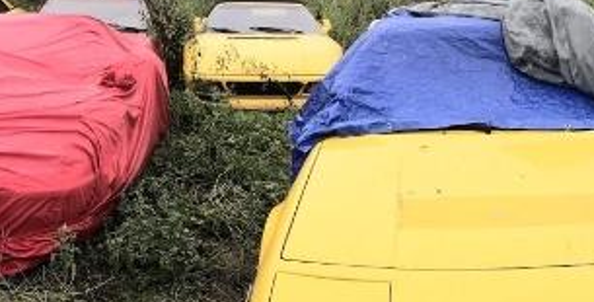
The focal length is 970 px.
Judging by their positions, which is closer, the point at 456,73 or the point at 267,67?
the point at 456,73

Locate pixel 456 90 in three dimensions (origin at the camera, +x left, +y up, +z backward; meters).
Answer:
(-0.70, 0.27, -4.48)

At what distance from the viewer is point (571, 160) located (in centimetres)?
387

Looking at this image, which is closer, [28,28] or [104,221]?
[104,221]

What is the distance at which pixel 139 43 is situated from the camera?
7306 mm

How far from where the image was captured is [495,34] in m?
4.81

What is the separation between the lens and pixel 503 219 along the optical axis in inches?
133

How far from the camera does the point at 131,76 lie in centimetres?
617

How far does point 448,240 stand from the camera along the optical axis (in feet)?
10.7

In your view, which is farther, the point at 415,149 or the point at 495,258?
the point at 415,149

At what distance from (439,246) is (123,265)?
201 cm

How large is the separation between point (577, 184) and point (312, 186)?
941 millimetres

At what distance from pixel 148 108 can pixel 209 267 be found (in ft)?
5.32

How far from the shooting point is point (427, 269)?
3.10 metres

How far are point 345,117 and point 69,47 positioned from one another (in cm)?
271

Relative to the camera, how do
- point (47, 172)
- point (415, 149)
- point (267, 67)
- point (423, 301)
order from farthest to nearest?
point (267, 67)
point (47, 172)
point (415, 149)
point (423, 301)

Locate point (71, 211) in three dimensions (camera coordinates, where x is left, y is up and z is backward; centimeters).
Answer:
(112, -30, -473)

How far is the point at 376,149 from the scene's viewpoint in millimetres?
4019

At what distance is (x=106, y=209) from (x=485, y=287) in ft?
8.41

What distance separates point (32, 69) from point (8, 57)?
230mm

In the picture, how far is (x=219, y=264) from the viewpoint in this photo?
16.1 feet

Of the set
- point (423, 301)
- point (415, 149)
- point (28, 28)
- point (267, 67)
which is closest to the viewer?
point (423, 301)

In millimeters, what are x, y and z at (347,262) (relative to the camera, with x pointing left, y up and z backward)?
(-161, -361, -3193)
